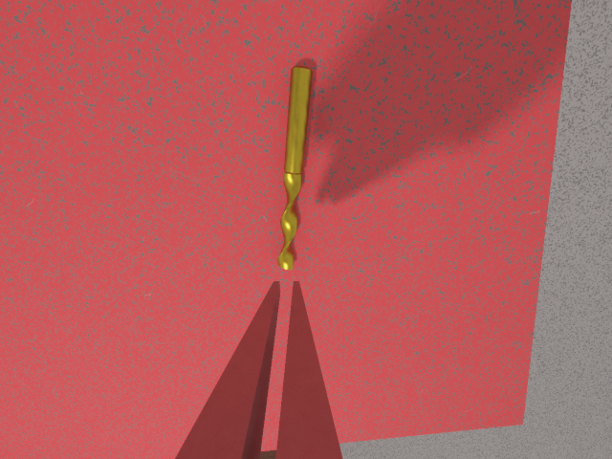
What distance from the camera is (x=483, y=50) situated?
129 mm

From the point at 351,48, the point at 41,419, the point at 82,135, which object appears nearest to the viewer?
the point at 351,48

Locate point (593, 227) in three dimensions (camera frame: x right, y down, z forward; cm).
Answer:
(135.3, -1.1, 109.8)

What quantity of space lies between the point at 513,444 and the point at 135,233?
279.8 centimetres

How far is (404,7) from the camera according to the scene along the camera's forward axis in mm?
123

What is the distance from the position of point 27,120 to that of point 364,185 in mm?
227

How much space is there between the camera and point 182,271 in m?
0.192

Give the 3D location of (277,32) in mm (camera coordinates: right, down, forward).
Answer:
(-16, -109, 130)

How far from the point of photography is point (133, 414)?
268mm

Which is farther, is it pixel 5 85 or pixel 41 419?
pixel 41 419

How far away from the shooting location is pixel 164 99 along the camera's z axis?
14.5 centimetres

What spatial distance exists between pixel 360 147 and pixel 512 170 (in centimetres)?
10.0

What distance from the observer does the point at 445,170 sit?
0.154m

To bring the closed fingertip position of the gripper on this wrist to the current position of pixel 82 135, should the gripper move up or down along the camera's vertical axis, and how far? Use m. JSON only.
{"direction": "up", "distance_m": 0.091}

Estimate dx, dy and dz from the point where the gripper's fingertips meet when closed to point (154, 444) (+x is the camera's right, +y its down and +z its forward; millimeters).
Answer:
(-178, 238, 173)

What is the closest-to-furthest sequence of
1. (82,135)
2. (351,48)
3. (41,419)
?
(351,48) < (82,135) < (41,419)

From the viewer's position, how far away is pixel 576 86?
0.895m

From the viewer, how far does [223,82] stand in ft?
0.459

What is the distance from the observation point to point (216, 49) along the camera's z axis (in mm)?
134

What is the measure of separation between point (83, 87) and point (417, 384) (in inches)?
14.01

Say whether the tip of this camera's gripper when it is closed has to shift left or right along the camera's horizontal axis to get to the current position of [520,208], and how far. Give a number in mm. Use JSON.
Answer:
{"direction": "right", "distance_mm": 158}

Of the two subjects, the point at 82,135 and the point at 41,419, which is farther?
the point at 41,419

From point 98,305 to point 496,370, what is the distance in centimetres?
37.0

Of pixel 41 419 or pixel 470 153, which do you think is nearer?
pixel 470 153

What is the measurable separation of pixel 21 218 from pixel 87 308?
0.088m

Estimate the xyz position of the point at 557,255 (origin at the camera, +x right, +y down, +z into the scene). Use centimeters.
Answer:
(124.9, 13.1, 116.0)

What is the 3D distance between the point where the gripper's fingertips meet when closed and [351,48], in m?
0.136
